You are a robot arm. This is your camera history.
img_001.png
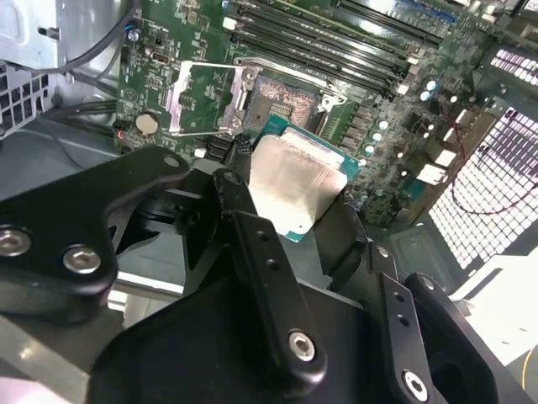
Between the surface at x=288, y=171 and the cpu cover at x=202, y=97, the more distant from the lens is the cpu cover at x=202, y=97.
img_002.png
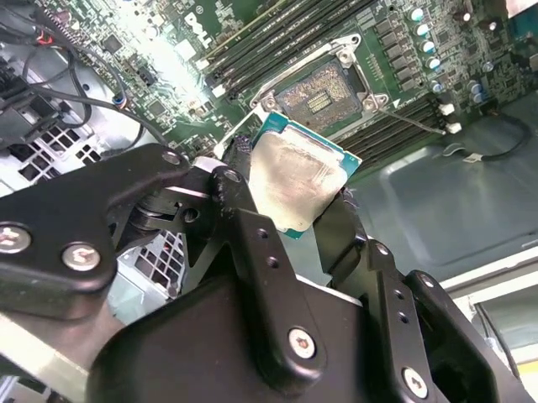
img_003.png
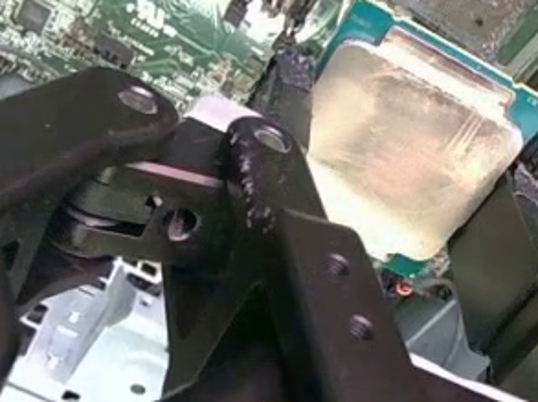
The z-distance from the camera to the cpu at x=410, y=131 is 13.9 cm.
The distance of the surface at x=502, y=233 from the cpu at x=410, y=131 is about 2.7 cm.
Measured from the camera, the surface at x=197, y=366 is 9.8 cm away.
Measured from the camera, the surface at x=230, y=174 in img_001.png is 11.6 cm away.
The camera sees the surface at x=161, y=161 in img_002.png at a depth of 9.9 cm.
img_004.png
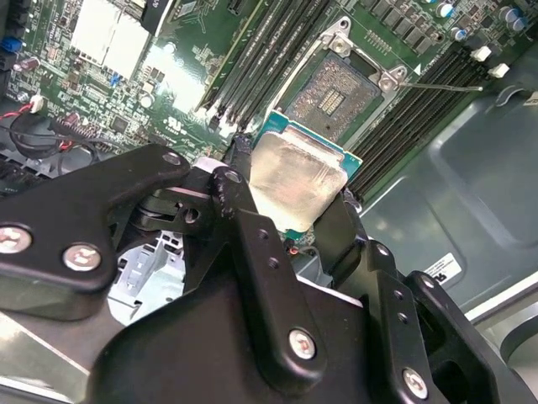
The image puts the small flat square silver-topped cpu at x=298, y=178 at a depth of 14.3 cm.
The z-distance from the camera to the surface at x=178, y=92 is 25.8 cm.
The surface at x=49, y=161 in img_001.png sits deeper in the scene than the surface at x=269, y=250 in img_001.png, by 20.6 cm.
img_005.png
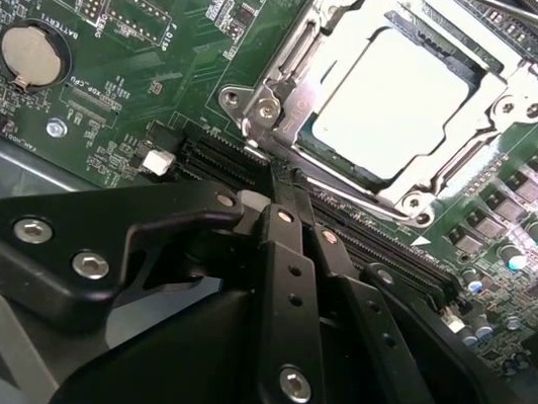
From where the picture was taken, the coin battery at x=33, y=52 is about 13.3 cm away.
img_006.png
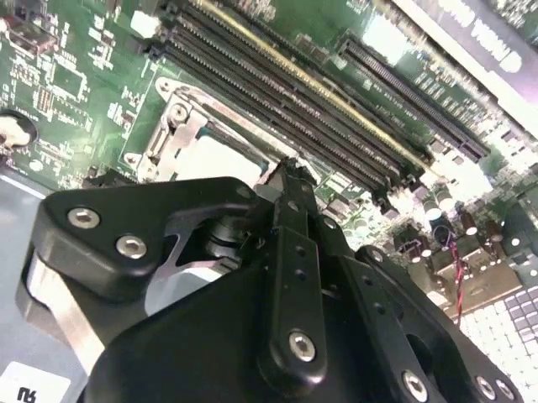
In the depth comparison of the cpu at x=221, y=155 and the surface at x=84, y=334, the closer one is the surface at x=84, y=334.
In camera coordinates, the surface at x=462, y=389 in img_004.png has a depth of 8.5 cm.
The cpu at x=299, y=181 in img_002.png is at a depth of 14.4 cm.
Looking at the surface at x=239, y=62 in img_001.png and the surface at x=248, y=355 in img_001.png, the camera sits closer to the surface at x=248, y=355 in img_001.png.
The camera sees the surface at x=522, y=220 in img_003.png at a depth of 13.3 cm.
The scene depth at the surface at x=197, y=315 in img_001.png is 6.6 cm.
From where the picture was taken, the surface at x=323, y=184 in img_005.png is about 16.2 cm away.
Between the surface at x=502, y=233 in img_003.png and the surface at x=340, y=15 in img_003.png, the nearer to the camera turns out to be the surface at x=502, y=233 in img_003.png.
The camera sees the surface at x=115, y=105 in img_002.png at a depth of 27.9 cm.
